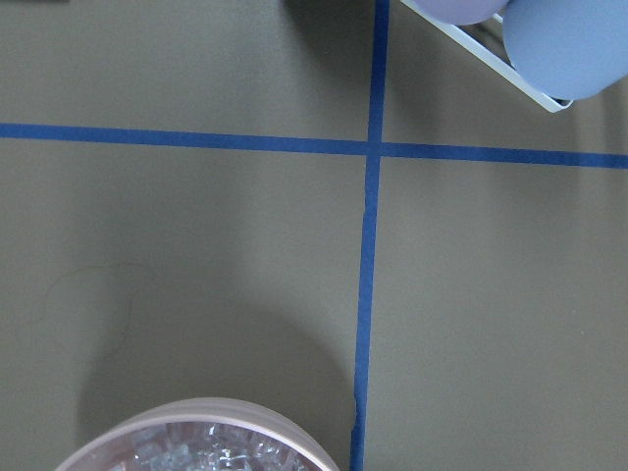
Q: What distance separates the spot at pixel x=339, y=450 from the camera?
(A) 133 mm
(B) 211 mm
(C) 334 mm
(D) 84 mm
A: C
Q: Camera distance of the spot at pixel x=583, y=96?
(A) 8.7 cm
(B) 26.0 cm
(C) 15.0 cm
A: B
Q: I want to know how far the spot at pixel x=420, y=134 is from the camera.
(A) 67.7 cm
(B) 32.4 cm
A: B
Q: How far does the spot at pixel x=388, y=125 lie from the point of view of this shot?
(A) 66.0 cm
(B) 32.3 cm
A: B
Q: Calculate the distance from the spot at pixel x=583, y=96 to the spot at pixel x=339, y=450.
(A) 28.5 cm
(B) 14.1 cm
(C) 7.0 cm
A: A
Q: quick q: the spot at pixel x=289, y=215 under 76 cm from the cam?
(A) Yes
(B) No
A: A
